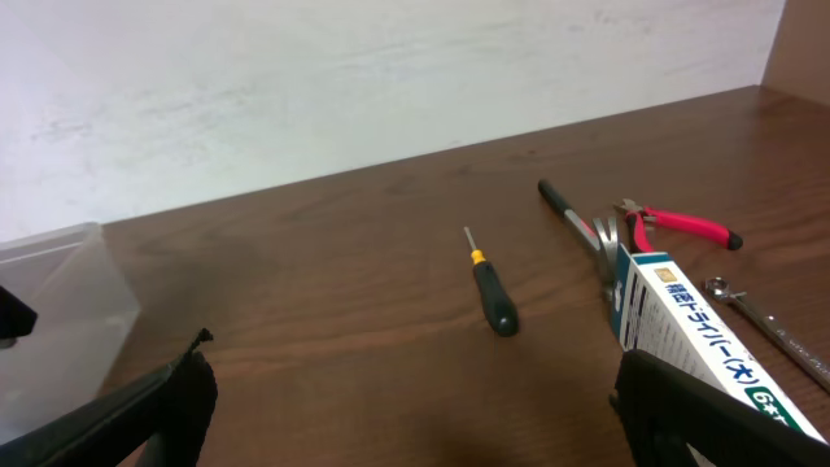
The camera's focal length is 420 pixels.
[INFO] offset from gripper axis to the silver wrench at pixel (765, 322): 23.1 cm to the right / 9.6 cm down
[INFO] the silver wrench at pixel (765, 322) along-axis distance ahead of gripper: 15.3 cm
